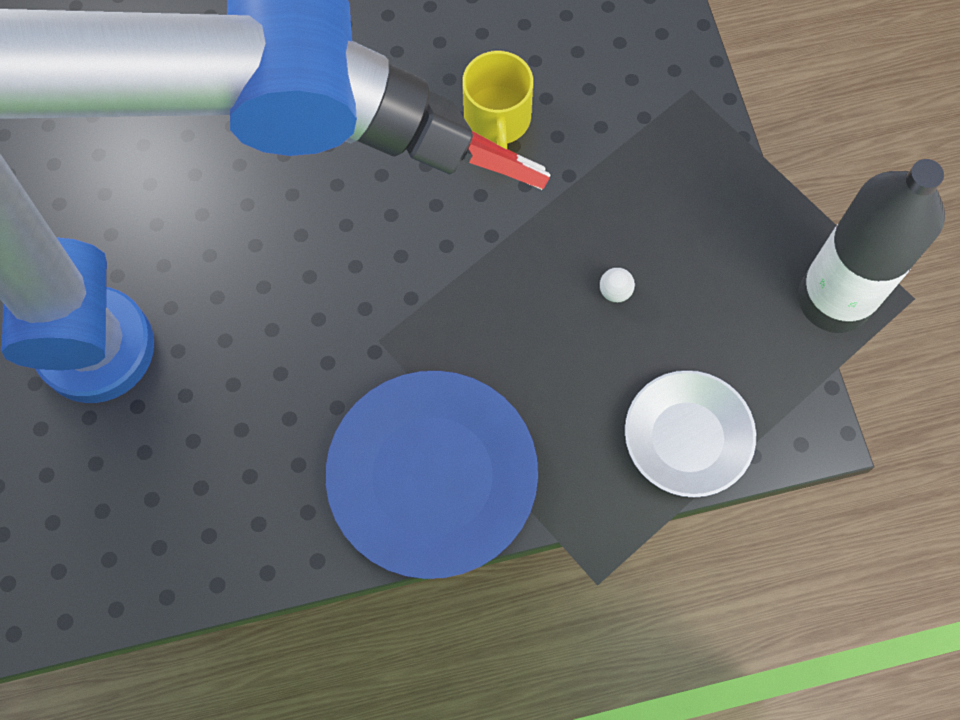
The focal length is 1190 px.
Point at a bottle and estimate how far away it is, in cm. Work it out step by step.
Location: (873, 247)
Edge pixels: (843, 216), (907, 270)
Apparent size = √((907 − 843)² + (270 − 216)²) = 84 px
Real size ≈ 8.5 cm
Depth = focal length × real size / apparent size = 1190 × 8.5 / 84 = 120.4 cm
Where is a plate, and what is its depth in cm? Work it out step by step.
Location: (690, 433)
Edge pixels: (626, 434), (755, 434)
Apparent size = 755 − 626 = 129 px
Real size ≈ 14.3 cm
Depth = focal length × real size / apparent size = 1190 × 14.3 / 129 = 131.9 cm
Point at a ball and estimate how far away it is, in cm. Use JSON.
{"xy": [617, 285], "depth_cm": 135.9}
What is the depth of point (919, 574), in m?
2.184
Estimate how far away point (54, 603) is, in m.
1.287
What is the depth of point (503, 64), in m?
1.437
